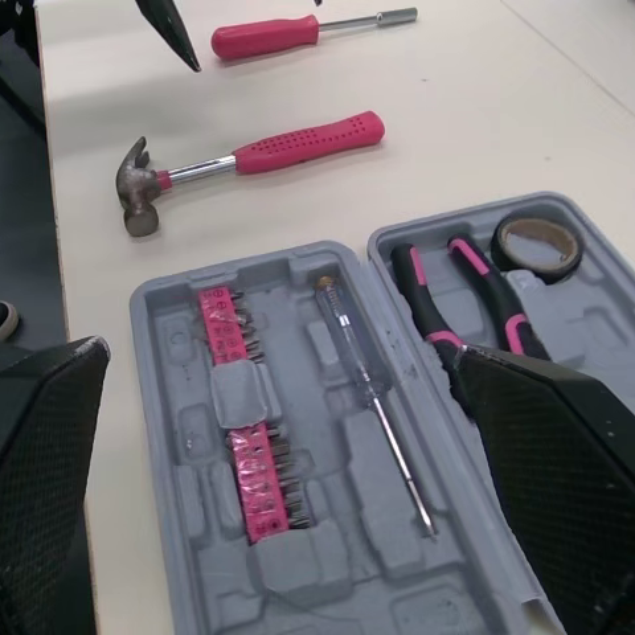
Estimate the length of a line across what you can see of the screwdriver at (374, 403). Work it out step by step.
Real size ≈ 13.1 cm
Opposite edges: (320, 279), (433, 536)
Size in the image = sqrt((433 - 320)^2 + (536 - 279)^2) = 281 px
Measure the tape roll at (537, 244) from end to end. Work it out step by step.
Real size ≈ 4.5 cm
Opposite edges: (496, 231), (581, 258)
Size in the image = sqrt((581 - 496)^2 + (258 - 231)^2) = 89 px
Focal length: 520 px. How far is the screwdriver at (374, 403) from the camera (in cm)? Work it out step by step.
Depth = focal length * real size / size in the image = 520 * 13.1 / 281 = 24.2 cm
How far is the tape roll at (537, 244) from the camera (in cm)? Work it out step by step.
Depth = focal length * real size / size in the image = 520 * 4.5 / 89 = 26.3 cm
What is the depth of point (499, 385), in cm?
8.7
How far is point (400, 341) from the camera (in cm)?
24.4
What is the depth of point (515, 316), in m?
0.248
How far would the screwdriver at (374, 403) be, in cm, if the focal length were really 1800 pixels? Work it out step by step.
Depth = focal length * real size / size in the image = 1800 * 13.1 / 281 = 83.9 cm
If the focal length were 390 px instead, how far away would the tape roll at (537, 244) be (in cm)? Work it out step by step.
Depth = focal length * real size / size in the image = 390 * 4.5 / 89 = 19.7 cm
